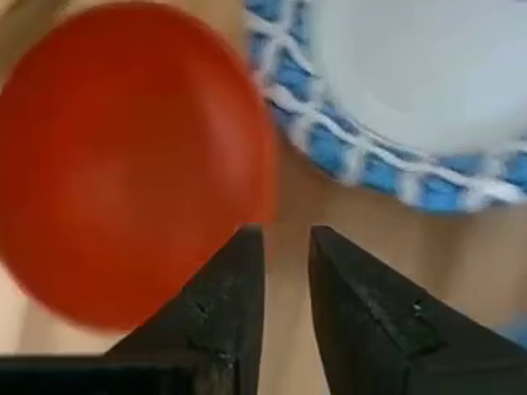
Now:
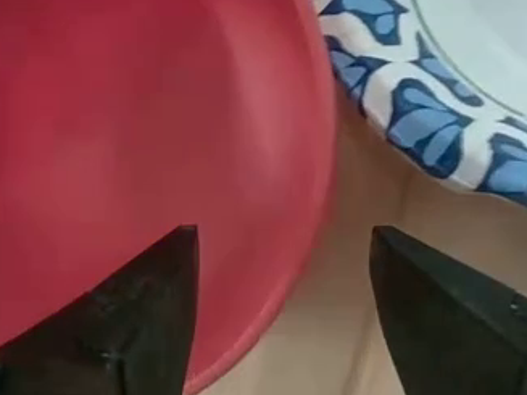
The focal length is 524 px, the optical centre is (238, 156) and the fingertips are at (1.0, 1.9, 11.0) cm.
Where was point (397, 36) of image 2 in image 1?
[309, 95]
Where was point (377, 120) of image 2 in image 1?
[300, 148]
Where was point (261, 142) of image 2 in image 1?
[229, 170]
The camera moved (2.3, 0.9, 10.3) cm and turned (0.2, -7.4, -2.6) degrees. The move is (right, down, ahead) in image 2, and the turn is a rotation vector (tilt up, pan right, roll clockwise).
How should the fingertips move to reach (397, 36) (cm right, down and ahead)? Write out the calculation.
In image 1: (309, 95)
Lens distortion: small
Corrected for the turn = (309, 95) rotated by (-0.2, 7.4, 2.6) degrees = (382, 100)
Disparity in y = 100 − 36 = 64 px
Pixels from centre = 100 − 156 = -56 px
Depth = (focal length × move down − pixels from centre × move ahead) / disparity = (524 × 0.9 − (-56) × 10.3) / 64 = (471.6 − (-576.8)) / 64 = 1048.4 / 64 = 16.4 cm
Right of the camera = (x − centre x) × depth / focal length = (397 − 238) × 16.4 / 524 = 5.0 cm
Down from the camera = (y − centre y) × depth / focal length = (36 − 156) × 16.4 / 524 = -3.8 cm
From the fingertips = (right, down, depth) − fingertips = (5.0, -3.8, 16.4) − (1.0, 1.9, 11.0) = (4.0, -5.7, 5.4) cm
Between the fingers? no
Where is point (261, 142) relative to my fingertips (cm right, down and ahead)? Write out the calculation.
In image 1: (229, 170)
Lens distortion: small
Corrected for the turn = (229, 170) rotated by (-0.2, 7.4, 2.6) degrees = (296, 173)
Disparity in x = 296 − 261 = 35 px
Pixels from centre = 296 − 238 = 58 px
Depth = (focal length × move right − pixels from centre × move ahead) / disparity = (524 × 2.3 − 58 × 10.3) / 35 = (1205.2 − 597.4) / 35 = 607.8 / 35 = 17.4 cm
Right of the camera = (x − centre x) × depth / focal length = (261 − 238) × 17.4 / 524 = 0.8 cm
Down from the camera = (y − centre y) × depth / focal length = (142 − 156) × 17.4 / 524 = -0.5 cm
From the fingertips = (right, down, depth) − fingertips = (0.8, -0.5, 17.4) − (1.0, 1.9, 11.0) = (-0.2, -2.4, 6.4) cm
Between the fingers? no
